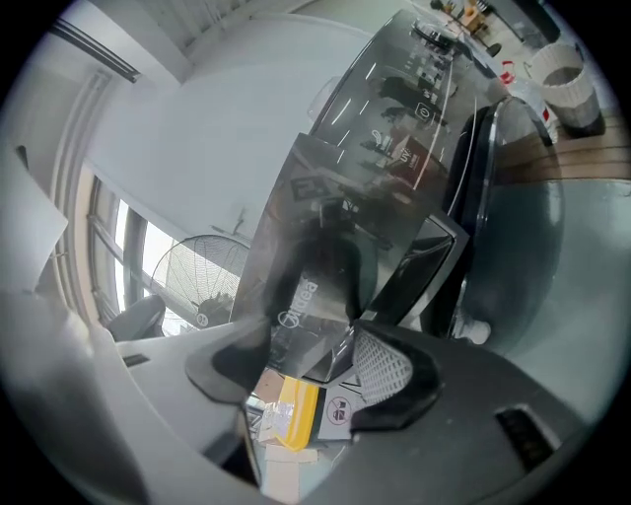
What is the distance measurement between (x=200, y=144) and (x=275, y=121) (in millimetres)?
521

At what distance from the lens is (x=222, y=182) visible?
2.565 feet

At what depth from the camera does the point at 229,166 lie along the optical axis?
763 millimetres

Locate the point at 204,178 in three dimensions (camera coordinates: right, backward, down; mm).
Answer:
(-693, -767, -457)

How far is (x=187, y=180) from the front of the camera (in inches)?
29.90

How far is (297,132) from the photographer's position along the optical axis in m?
0.741

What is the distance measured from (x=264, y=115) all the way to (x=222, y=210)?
25.48 inches

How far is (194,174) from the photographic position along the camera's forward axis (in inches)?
29.75

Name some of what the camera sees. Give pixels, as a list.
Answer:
- glossy drawer panel (315, 286)

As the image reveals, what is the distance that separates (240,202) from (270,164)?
28.8cm

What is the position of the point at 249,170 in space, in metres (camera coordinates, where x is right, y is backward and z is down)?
(-0.376, -0.776, -0.470)

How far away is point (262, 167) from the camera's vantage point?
777mm

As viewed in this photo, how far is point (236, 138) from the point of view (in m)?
0.728

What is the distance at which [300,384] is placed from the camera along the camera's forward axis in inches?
20.39
